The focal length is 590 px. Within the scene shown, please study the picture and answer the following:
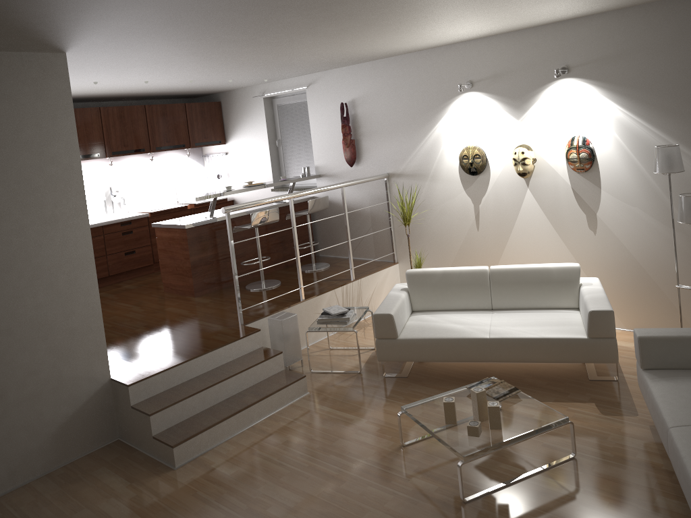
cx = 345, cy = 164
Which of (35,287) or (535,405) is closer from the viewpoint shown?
(535,405)

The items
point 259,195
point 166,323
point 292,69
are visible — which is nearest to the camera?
point 166,323

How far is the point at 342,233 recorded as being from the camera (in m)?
7.41

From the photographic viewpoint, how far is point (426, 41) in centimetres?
564

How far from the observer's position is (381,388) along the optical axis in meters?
4.63

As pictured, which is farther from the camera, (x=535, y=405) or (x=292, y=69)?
(x=292, y=69)

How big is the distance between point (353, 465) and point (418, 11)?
2963 mm

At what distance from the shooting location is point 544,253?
568cm

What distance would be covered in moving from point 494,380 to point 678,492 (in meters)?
1.15

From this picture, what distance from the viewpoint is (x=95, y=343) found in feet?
13.8

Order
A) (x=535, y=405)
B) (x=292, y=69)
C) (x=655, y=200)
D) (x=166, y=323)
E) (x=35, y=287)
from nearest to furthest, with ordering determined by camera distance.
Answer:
(x=535, y=405) → (x=35, y=287) → (x=655, y=200) → (x=166, y=323) → (x=292, y=69)

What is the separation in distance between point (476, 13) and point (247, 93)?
4546mm

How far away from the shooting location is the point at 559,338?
428cm

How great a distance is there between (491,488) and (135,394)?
96.7 inches

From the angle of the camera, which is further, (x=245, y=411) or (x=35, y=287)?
(x=245, y=411)

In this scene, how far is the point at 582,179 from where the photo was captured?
17.6 ft

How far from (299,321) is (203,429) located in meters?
1.81

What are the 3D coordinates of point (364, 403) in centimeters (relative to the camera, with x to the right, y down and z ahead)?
(14, 179, 442)

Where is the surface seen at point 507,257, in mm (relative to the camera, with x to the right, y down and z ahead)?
(1625, 934, 5941)

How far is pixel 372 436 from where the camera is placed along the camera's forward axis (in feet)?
12.9

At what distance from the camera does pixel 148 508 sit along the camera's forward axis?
11.2 feet

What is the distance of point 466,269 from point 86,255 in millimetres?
3050

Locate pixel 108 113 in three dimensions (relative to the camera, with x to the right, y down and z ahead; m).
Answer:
(-2.99, -0.64, 7.44)
